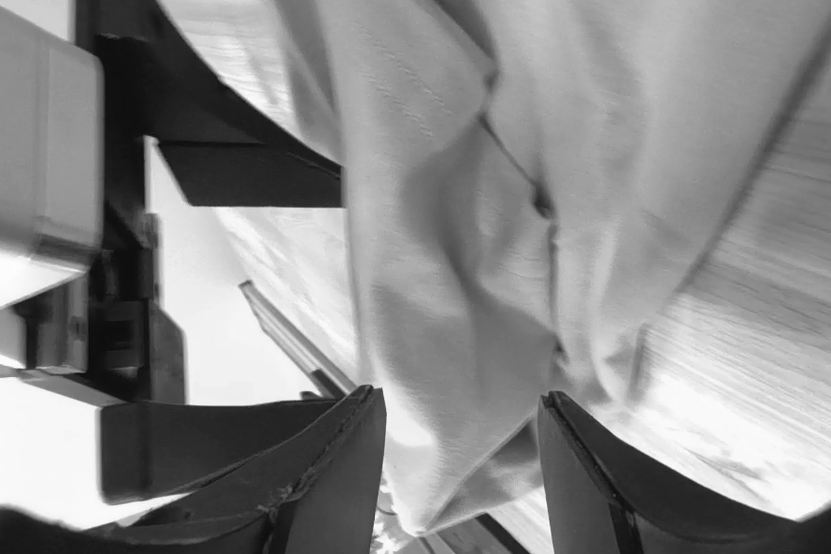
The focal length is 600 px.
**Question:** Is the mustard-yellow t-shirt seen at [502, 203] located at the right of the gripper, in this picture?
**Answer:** Yep.

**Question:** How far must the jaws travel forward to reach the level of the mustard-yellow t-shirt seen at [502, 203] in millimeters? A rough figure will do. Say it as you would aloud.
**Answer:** Forty-seven millimetres.

